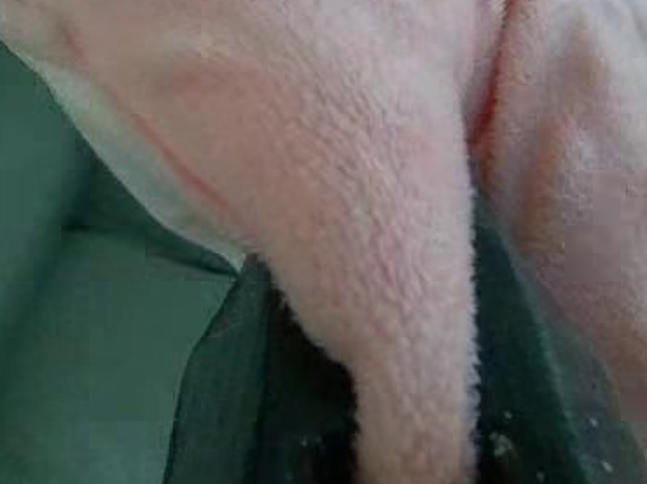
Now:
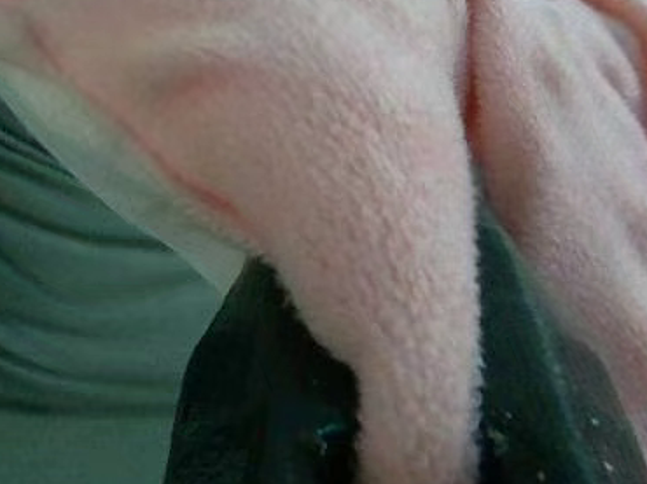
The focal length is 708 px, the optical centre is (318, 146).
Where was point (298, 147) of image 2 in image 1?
moved
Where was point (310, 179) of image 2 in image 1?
moved
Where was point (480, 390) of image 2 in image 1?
on the gripper
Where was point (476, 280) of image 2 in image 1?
on the gripper
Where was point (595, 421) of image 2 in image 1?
on the gripper
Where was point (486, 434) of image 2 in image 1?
on the gripper
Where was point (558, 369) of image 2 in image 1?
on the gripper
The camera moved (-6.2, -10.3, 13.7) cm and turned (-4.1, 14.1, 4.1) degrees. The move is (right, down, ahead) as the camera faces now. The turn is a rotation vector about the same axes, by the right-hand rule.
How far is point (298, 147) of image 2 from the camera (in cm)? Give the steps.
Match in image 1: it moved, so can't triangulate
Estimated depth ~ 6.1 cm
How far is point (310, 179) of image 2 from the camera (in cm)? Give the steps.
Match in image 1: it moved, so can't triangulate
Estimated depth ~ 6.0 cm
